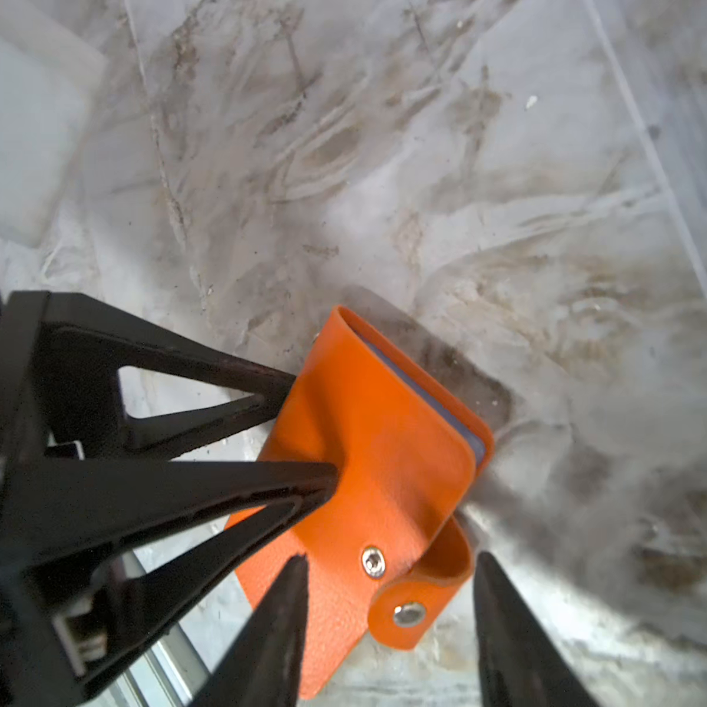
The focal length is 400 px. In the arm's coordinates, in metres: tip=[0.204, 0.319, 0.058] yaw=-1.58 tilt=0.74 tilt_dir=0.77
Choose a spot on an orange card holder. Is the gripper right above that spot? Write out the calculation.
Orange card holder: pixel (370, 416)
Spot straight below the gripper: (429, 541)
Error right in the image: about -0.021 m
Error up in the image: about 0.032 m
Image right, in the arm's axes = (cos(yaw), sin(yaw)) = (cos(-1.58), sin(-1.58)) = (-0.009, -1.000)
Image up, in the arm's axes = (-sin(yaw), cos(yaw)) = (1.000, -0.009)
Move = error right * image right + error up * image up = -0.021 * (-0.009, -1.000) + 0.032 * (1.000, -0.009) = (0.032, 0.021) m
New position = tip + move = (0.204, 0.319) + (0.032, 0.021) = (0.236, 0.340) m
Distance to move = sqrt(0.032^2 + 0.021^2) = 0.038 m
Lined up (within 0.02 m)? 0.038 >= 0.02, so no
